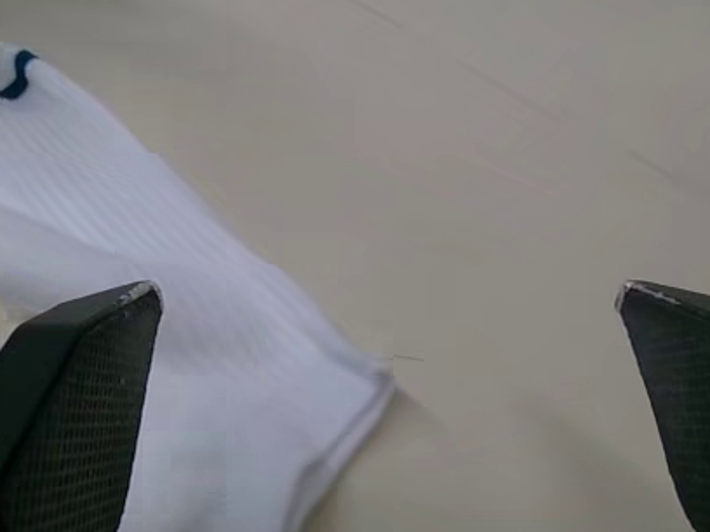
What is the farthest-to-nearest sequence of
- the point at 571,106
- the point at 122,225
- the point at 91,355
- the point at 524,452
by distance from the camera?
the point at 571,106 > the point at 122,225 > the point at 524,452 > the point at 91,355

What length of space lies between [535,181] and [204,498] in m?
0.140

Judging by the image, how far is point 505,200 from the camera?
217mm

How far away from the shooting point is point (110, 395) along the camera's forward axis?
0.082 m

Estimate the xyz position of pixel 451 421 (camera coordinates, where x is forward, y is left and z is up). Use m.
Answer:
(0.169, -0.023, -0.038)

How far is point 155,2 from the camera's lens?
0.901 feet

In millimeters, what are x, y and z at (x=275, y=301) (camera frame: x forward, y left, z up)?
(190, 22, -10)

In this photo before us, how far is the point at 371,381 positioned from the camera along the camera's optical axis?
17.6 centimetres

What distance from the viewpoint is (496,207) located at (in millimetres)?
214

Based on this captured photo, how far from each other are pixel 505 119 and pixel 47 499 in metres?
0.208

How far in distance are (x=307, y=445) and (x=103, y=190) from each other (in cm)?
10.6

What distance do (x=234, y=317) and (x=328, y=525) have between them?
0.061 metres

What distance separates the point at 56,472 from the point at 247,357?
0.113 m

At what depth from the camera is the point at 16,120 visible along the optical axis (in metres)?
0.229

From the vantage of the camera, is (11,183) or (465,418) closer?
(465,418)

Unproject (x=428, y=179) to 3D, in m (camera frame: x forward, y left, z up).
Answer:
(0.221, -0.024, 0.028)

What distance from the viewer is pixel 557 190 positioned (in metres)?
0.221

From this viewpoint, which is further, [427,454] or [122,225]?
[122,225]

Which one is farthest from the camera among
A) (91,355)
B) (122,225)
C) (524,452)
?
(122,225)

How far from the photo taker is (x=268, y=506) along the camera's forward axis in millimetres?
156

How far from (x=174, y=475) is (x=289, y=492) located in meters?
0.027

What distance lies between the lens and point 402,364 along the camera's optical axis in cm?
17.9

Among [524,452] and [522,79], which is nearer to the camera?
[524,452]
